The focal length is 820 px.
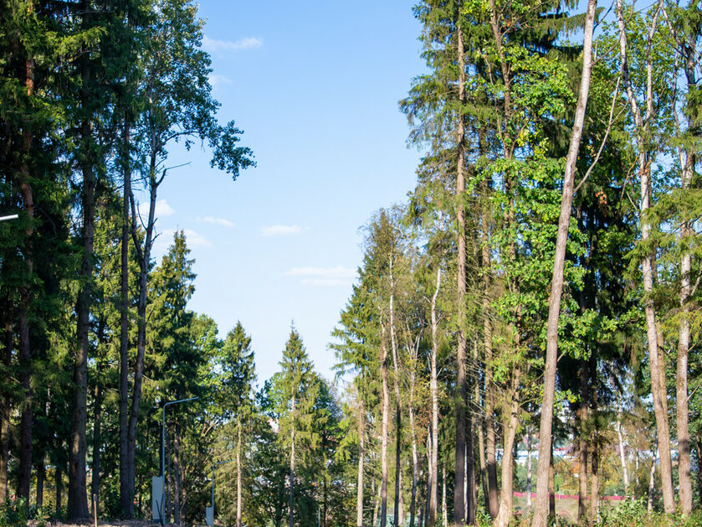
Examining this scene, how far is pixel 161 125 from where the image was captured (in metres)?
28.9

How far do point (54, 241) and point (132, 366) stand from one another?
56.3 ft

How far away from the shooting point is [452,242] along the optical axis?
2856 cm

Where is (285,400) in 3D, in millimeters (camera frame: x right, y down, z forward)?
(-5306, 11006, 65371)

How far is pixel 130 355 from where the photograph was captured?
42.3 meters

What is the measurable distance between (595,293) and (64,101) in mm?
17767

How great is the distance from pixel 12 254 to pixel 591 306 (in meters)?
18.3

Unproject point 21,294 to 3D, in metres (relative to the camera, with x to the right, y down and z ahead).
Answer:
(-9.59, 0.90, 23.09)

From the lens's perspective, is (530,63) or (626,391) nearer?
(530,63)

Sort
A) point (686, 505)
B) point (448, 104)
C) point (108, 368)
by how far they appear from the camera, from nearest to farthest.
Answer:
point (686, 505), point (448, 104), point (108, 368)

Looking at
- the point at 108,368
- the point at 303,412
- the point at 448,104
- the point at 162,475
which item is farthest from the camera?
the point at 303,412

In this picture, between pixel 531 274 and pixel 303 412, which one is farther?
pixel 303 412

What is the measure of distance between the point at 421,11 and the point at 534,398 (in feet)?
42.8

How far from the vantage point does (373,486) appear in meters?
72.5

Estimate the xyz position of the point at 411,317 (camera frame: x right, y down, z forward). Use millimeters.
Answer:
(3000, 2758, 42061)

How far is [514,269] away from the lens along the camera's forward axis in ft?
80.6

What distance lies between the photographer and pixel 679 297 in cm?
1785

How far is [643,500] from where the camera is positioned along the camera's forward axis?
29658 mm

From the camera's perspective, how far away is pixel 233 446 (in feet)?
212

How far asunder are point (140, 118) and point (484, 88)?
11.9 m

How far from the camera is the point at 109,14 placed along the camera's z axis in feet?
77.2

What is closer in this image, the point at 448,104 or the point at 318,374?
the point at 448,104

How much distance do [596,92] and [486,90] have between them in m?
3.39
